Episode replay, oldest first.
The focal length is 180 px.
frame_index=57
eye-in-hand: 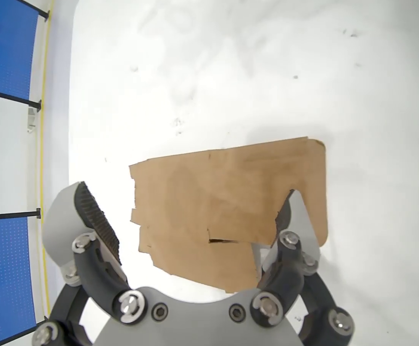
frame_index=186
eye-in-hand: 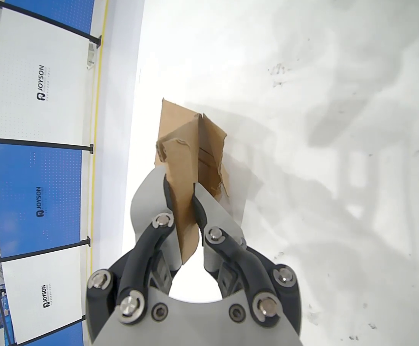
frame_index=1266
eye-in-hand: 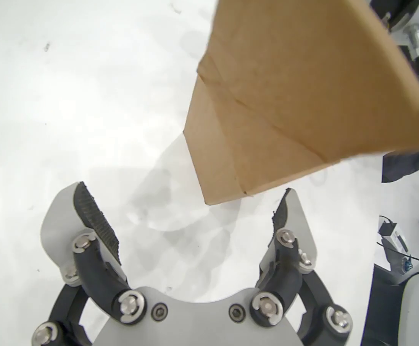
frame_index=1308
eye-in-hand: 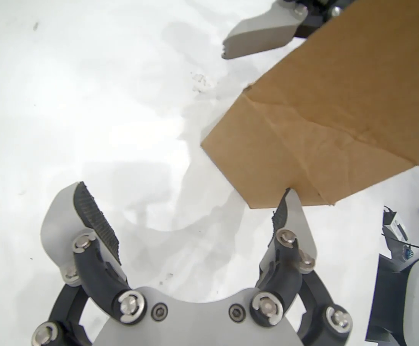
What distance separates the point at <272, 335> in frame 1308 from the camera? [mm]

51

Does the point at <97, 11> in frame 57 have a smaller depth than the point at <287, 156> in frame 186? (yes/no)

No

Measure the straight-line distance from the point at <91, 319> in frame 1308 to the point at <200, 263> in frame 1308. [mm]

92

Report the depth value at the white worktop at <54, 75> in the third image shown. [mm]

164

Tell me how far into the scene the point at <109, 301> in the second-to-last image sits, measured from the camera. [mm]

56

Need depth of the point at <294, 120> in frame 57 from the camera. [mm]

179

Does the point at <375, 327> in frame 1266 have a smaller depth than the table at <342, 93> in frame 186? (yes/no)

No

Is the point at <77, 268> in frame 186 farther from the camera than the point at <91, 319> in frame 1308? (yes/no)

Yes

